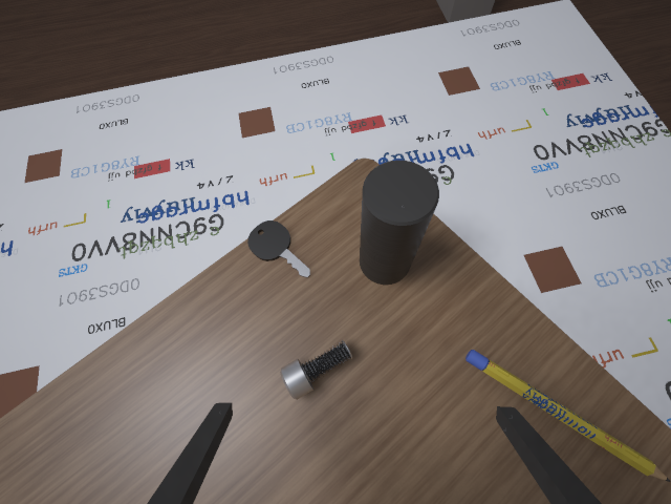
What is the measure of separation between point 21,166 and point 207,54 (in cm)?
111.3

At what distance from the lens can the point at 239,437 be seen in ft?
0.629

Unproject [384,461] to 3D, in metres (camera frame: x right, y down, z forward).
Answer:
(0.025, 0.109, 0.184)

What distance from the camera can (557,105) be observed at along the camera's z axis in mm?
270

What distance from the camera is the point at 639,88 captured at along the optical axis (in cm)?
104.6

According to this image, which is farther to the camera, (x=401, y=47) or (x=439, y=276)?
(x=401, y=47)

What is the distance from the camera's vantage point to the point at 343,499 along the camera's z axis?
0.586ft

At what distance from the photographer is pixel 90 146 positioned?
275 millimetres

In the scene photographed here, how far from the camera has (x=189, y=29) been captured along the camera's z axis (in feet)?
4.069

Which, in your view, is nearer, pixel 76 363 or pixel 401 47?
pixel 76 363

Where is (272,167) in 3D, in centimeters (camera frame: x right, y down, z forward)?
(-4.7, -6.2, 26.0)

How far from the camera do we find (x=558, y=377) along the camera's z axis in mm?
196

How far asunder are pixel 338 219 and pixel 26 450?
0.221 metres

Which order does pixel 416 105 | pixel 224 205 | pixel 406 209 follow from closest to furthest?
pixel 406 209 < pixel 224 205 < pixel 416 105

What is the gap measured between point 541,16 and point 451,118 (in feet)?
0.472

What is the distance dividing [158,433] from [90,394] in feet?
0.159

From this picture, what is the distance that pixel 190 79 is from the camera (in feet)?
0.980
